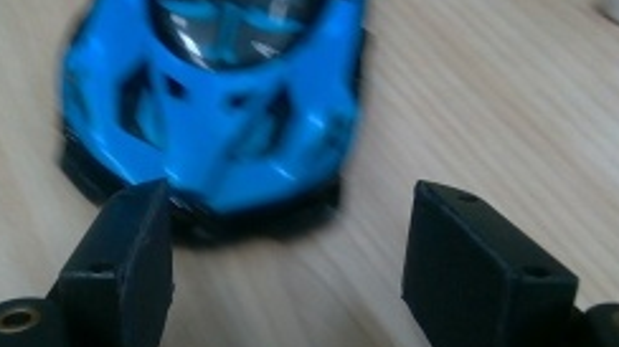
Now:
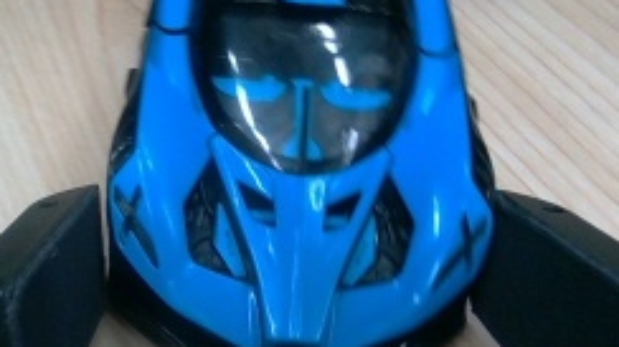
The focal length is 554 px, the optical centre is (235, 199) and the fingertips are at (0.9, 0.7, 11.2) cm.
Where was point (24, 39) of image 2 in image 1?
out of view
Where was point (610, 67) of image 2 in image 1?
[519, 23]
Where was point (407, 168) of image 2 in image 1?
[302, 76]
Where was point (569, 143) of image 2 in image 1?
[477, 80]
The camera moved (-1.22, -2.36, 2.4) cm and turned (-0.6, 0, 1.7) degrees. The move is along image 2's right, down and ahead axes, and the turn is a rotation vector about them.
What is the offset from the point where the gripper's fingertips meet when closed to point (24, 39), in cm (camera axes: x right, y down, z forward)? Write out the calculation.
Same point in image 1: out of view, so can't triangulate
Estimated depth ≈ 14.0 cm
Right of the camera = (x - centre x) · depth / focal length = (24 - 235) · 14.0 / 554 = -5.3 cm
Down from the camera = (y - centre y) · depth / focal length = (39 - 199) · 14.0 / 554 = -4.0 cm
From the fingertips = (right, down, depth) - fingertips = (-5.3, -4.0, 14.0) - (0.9, 0.7, 11.2) = (-6.2, -4.7, 2.8) cm
Would the fingertips close on that exact spot? no
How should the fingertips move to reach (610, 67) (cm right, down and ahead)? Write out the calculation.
Same point in image 1: (519, 23)
Lens distortion: small
Without the rotation = (519, 23) rotated by (0.6, 0, -1.7) degrees = (515, 8)
Disparity in x = 515 - 610 = -95 px
Pixels from centre = 515 - 235 = 280 px
Depth = (focal length · move right - pixels from centre · move ahead) / disparity = (554 · (-1.22) - 280 · 2.4) / (-95) = (-675.88 - 672) / (-95) = -1347.88 / (-95) = 14.2 cm
Right of the camera = (x - centre x) · depth / focal length = (610 - 235) · 14.2 / 554 = 9.6 cm
Down from the camera = (y - centre y) · depth / focal length = (67 - 199) · 14.2 / 554 = -3.4 cm
From the fingertips = (right, down, depth) - fingertips = (9.6, -3.4, 14.2) - (0.9, 0.7, 11.2) = (8.7, -4.1, 3.0) cm
Would the fingertips close on that exact spot? no
